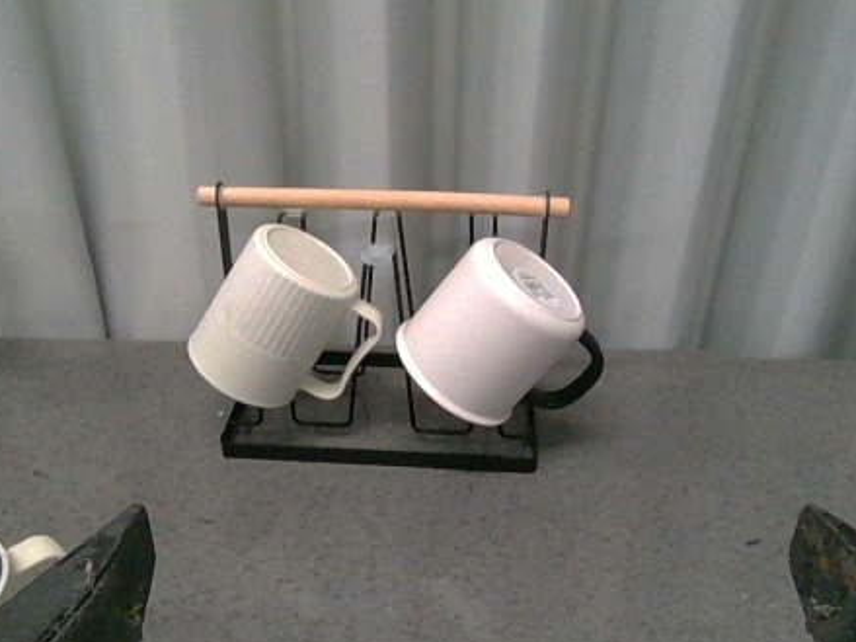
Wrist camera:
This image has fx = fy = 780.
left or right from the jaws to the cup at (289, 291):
left
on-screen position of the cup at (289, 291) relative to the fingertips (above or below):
above
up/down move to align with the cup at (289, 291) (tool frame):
down: 134 millimeters
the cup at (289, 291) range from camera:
467 millimeters
